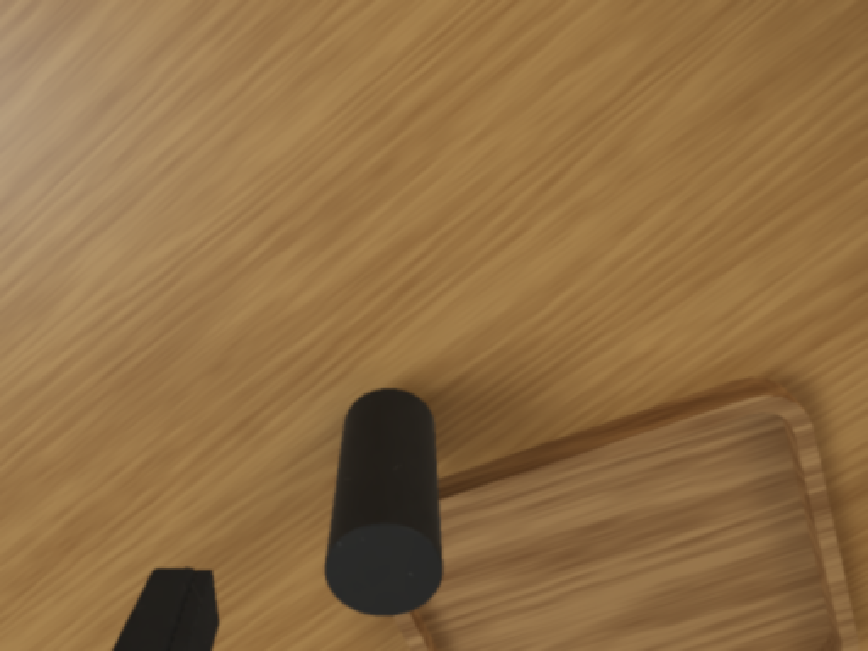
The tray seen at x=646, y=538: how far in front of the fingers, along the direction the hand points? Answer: ~162 millimeters
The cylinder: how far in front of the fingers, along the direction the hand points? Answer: ~96 millimeters
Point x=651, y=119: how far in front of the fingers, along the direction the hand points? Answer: ~164 millimeters
